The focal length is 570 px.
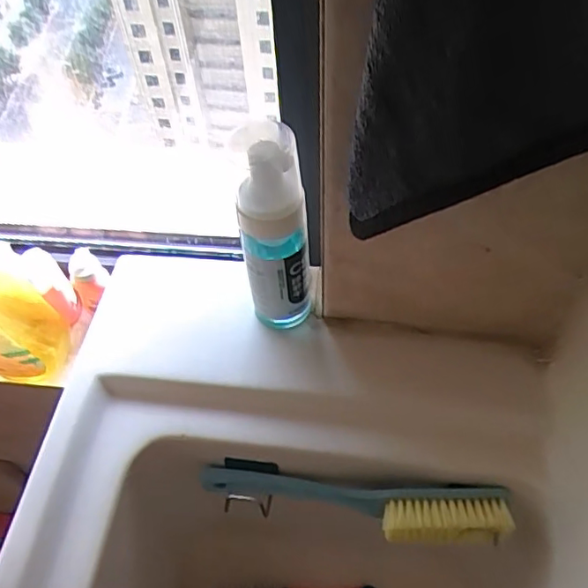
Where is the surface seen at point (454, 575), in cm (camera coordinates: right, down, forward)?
(14.6, 25.6, 52.0)

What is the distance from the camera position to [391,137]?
255mm

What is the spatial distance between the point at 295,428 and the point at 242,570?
0.19 m

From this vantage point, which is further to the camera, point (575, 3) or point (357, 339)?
point (357, 339)

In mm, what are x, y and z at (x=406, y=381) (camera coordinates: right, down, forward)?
(87, 67, 438)

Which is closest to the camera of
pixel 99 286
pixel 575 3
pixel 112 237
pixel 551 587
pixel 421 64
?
pixel 575 3

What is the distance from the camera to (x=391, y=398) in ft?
1.42

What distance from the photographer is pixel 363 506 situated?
16.65 inches

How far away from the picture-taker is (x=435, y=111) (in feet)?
0.77

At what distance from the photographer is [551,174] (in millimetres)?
299

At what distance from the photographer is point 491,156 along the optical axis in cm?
23.4

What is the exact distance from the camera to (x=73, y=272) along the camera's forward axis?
610 mm

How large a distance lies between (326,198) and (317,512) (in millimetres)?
316

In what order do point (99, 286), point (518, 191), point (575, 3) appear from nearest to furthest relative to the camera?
point (575, 3)
point (518, 191)
point (99, 286)

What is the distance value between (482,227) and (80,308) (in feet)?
1.64

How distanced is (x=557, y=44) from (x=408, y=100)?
6.0 cm

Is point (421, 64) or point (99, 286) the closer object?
point (421, 64)

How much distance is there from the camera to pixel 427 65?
0.737 ft

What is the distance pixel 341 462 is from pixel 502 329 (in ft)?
0.53

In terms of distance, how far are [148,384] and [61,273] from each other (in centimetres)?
27.6

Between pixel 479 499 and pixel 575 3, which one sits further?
pixel 479 499

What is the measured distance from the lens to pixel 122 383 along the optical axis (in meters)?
0.44

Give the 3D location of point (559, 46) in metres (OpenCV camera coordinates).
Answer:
(0.094, -0.087, 0.202)
